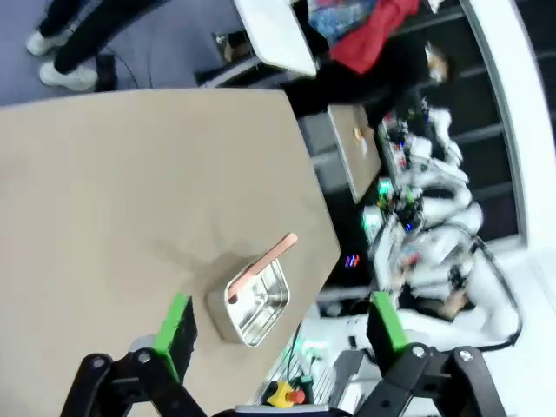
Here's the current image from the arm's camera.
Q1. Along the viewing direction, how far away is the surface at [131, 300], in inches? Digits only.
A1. 15.4

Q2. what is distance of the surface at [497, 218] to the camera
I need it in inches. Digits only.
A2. 146.1

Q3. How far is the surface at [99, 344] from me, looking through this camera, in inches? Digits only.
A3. 12.9

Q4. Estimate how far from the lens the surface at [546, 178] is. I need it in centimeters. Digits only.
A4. 292.8

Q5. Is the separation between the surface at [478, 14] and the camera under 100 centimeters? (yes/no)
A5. no

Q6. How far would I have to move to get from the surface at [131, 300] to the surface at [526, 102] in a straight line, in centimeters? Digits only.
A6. 427.2

